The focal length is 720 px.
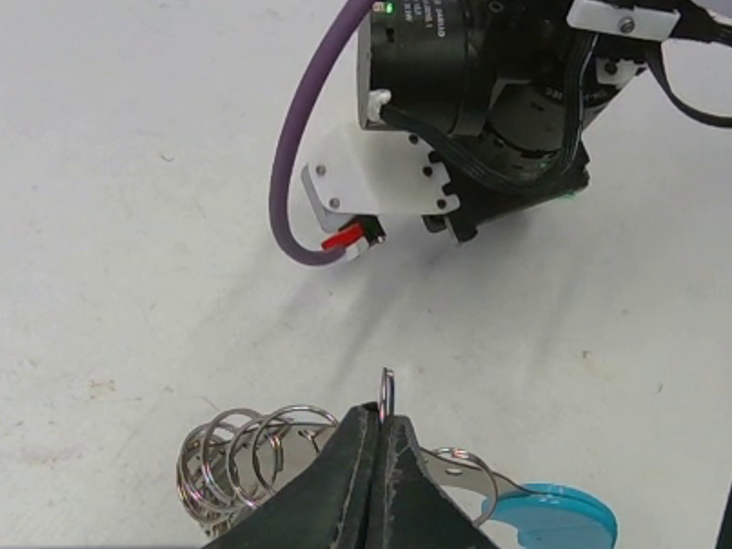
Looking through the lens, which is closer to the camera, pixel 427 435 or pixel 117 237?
pixel 427 435

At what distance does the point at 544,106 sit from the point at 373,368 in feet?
0.613

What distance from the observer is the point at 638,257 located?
49.2cm

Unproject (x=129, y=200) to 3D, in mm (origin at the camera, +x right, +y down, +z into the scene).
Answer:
(-159, -49, 497)

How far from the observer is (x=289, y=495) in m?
0.095

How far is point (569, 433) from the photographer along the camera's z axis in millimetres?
409

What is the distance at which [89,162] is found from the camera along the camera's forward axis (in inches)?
20.31

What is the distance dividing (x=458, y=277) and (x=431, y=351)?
6.1 cm

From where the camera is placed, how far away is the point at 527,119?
0.325 meters

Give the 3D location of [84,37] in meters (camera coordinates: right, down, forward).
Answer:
(-0.222, -0.186, 0.596)

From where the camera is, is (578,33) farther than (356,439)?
Yes

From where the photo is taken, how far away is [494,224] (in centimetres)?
50.2

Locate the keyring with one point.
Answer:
(249, 451)

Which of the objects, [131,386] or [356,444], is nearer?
[356,444]

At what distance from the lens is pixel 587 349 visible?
1.459ft

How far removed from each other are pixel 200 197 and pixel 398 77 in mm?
239

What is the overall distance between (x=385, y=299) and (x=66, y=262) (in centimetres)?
20.3

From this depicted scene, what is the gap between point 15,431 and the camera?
393 millimetres
